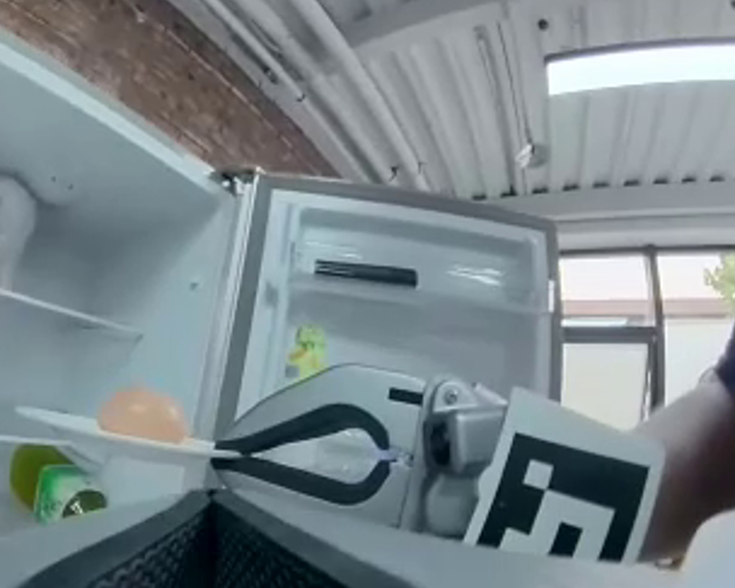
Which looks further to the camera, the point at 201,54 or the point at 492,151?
the point at 492,151

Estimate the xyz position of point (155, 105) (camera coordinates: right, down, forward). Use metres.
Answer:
(-0.680, -0.685, 1.048)

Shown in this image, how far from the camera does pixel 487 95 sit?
7.285ft

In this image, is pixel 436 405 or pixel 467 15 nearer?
pixel 436 405

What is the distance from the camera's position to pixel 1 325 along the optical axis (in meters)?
0.47

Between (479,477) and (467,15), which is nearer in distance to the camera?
(479,477)

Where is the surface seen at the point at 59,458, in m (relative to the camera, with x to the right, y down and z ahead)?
(-0.516, 0.299, 0.444)

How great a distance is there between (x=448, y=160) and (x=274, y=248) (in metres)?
2.63

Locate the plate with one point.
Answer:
[97, 434]

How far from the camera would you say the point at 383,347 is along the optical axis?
46.3 cm

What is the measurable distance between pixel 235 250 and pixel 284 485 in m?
0.40

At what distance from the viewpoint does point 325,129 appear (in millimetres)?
1969

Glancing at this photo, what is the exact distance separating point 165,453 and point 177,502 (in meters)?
0.09

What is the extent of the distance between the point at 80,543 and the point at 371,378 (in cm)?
14.7

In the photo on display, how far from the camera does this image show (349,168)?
2319 millimetres

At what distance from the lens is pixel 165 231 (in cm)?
57.6

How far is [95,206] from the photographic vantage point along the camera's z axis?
51.7 cm

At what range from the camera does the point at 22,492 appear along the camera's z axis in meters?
0.39
